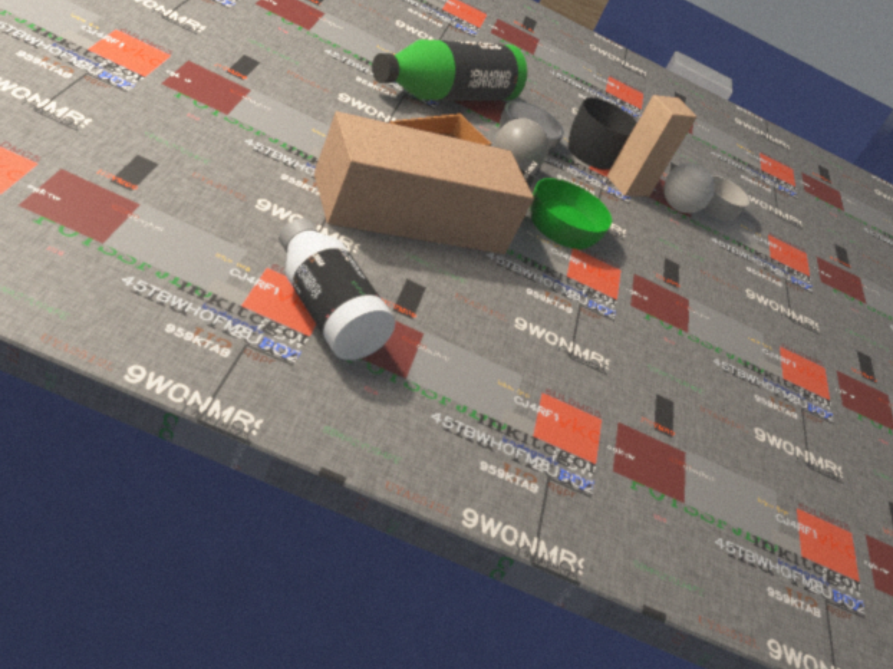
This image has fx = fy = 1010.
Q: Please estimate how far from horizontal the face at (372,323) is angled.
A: 90 degrees
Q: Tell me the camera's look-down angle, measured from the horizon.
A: 36 degrees
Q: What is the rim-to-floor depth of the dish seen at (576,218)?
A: 2.2 cm
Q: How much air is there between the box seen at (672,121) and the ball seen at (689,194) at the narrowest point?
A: 0.9 cm
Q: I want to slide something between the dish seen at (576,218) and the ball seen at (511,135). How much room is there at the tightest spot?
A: 2.6 cm
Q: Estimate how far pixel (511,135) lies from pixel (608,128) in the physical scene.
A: 14.1 cm
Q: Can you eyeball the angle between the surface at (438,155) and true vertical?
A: 90 degrees
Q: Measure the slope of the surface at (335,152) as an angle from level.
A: 90 degrees
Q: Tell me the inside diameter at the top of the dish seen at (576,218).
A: 8.3 cm
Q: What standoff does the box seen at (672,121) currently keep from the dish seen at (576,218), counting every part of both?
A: 10.1 cm
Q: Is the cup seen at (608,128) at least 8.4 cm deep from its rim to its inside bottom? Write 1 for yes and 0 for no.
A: 0
